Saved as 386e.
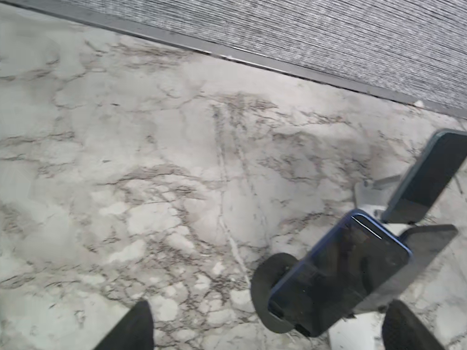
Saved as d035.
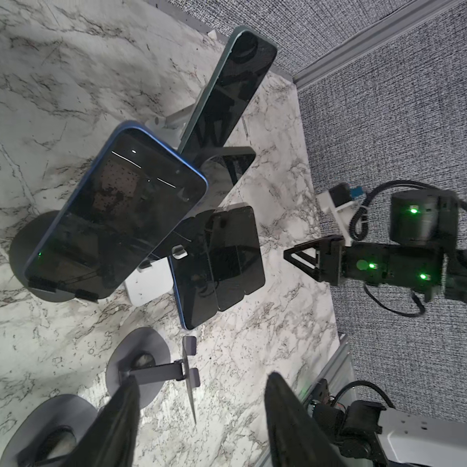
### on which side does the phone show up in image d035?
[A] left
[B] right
A

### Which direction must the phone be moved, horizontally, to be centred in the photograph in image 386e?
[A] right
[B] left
B

